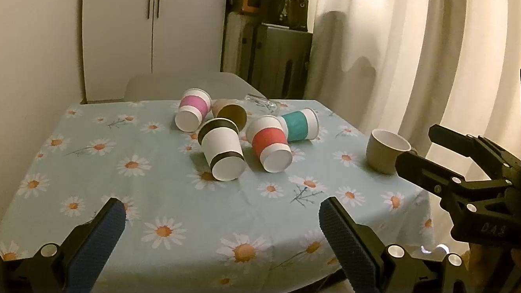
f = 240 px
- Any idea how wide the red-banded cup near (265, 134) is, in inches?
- Approximately 2.4in
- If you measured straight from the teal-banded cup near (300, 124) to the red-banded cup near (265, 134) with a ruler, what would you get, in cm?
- Approximately 11.4cm
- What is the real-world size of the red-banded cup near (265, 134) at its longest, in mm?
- Approximately 106mm
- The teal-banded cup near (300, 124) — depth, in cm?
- Approximately 49.2cm
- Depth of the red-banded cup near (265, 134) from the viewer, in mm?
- Approximately 421mm
